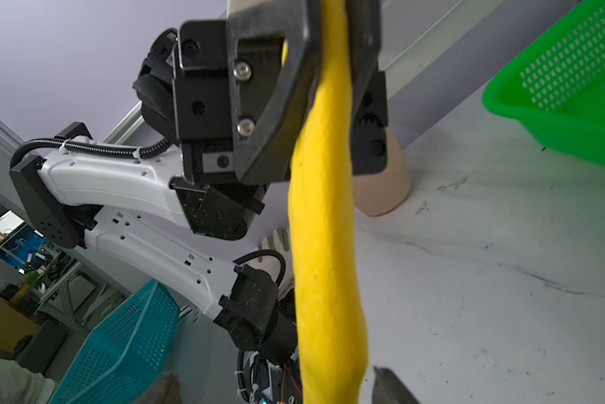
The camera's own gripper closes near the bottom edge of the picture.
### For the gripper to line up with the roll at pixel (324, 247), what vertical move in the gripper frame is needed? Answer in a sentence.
You need 4 centimetres up.

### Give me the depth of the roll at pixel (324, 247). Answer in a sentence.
I'd estimate 9 centimetres.

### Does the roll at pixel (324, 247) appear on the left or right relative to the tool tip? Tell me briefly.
From what I can see, right.

